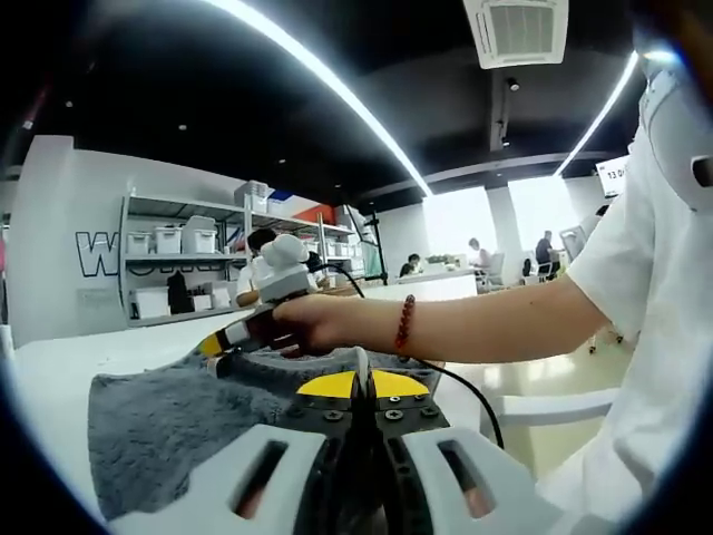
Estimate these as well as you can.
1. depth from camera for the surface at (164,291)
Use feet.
5.7 feet
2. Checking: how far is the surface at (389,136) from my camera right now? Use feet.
8.9 feet
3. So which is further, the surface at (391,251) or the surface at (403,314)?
The surface at (391,251)
